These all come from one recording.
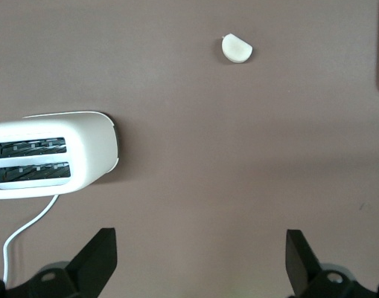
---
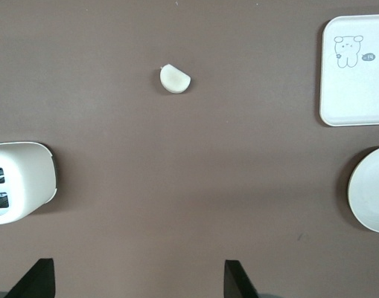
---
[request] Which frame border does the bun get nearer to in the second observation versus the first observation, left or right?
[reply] Left.
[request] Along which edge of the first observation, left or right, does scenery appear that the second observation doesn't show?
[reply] Left.
